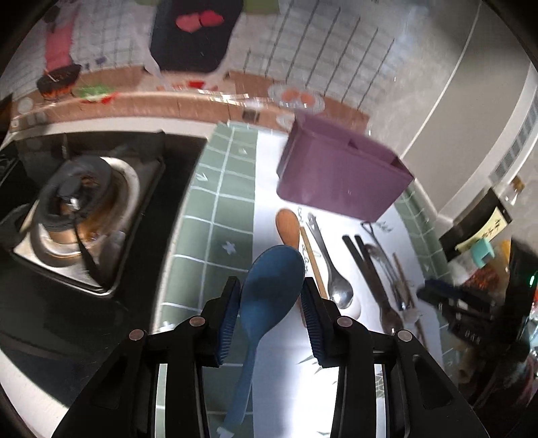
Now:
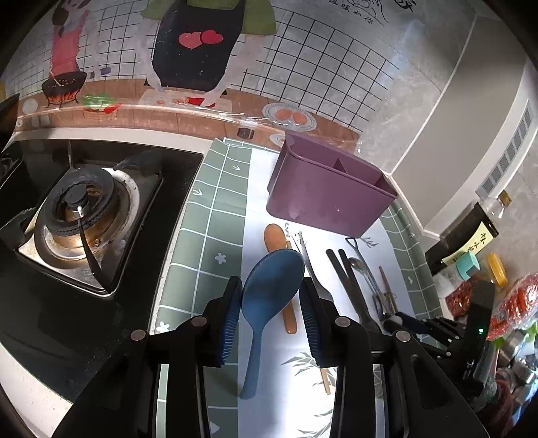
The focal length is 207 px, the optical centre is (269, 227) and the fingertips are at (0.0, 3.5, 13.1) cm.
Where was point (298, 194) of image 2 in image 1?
[310, 177]
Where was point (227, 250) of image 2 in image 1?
[235, 238]
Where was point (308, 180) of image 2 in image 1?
[320, 162]
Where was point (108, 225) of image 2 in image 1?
[104, 217]
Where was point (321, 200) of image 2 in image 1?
[334, 183]
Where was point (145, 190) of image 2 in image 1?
[145, 177]
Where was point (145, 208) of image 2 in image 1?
[145, 196]
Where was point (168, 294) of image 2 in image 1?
[172, 289]
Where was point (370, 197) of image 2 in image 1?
[384, 179]
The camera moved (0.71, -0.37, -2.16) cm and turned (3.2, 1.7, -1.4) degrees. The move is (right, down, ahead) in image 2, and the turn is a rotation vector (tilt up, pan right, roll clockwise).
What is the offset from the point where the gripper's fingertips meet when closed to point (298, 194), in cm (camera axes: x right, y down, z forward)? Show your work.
Match in image 1: (310, 177)
Lens distortion: small
Without the rotation = (310, 177) rotated by (-3.2, -1.7, 1.4) degrees = (304, 190)
Shift in x = 304 - 298 = 6 px, too small to triangulate
Estimated depth ≈ 27.5 cm
Right of the camera = (x - centre x) * depth / focal length = (298 - 269) * 27.5 / 207 = 3.9 cm
Down from the camera = (y - centre y) * depth / focal length = (194 - 227) * 27.5 / 207 = -4.4 cm
Offset = (right, down, depth) - fingertips = (3.9, -4.4, 27.5) - (0.0, 3.5, 13.1) = (3.9, -7.9, 14.4) cm
Between the fingers? no
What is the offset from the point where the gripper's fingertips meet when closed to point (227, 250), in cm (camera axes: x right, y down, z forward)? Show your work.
Match in image 1: (235, 238)
Lens distortion: small
Without the rotation = (235, 238) rotated by (-3.2, -1.7, 1.4) degrees = (228, 249)
Shift in x = 228 - 227 = 1 px, too small to triangulate
Estimated depth ≈ 24.6 cm
Right of the camera ≈ -5.2 cm
Down from the camera ≈ 2.7 cm
Offset = (right, down, depth) - fingertips = (-5.2, 2.7, 24.6) - (0.0, 3.5, 13.1) = (-5.2, -0.8, 11.5) cm
Between the fingers? no
